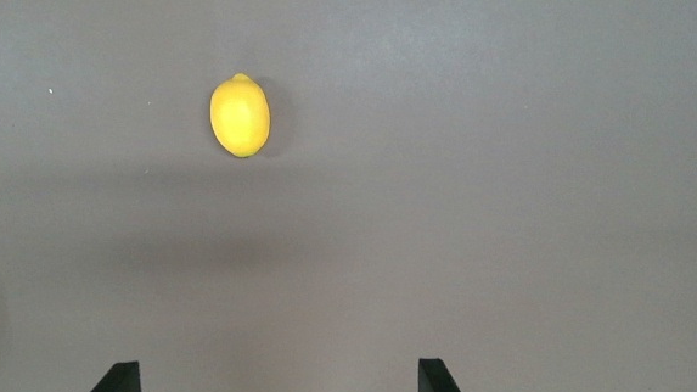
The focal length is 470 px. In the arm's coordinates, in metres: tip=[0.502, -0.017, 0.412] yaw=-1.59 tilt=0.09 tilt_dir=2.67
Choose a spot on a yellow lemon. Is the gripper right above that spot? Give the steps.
Yellow lemon: at (240, 116)
Where the gripper would land: (311, 178)
Gap right in the image: about -0.074 m
Gap up in the image: about 0.078 m
Image right, in the arm's axes = (cos(yaw), sin(yaw)) = (cos(-1.59), sin(-1.59)) = (-0.019, -1.000)
Image up, in the arm's axes = (-sin(yaw), cos(yaw)) = (1.000, -0.019)
Move = gap right * image right + gap up * image up = -0.074 * (-0.019, -1.000) + 0.078 * (1.000, -0.019) = (0.079, 0.073) m
Target = tip + move = (0.502, -0.017) + (0.079, 0.073) = (0.581, 0.056) m
Length of the move = sqrt(0.079^2 + 0.073^2) = 0.108 m
Lined up (within 0.02 m)? 0.108 >= 0.02, so no
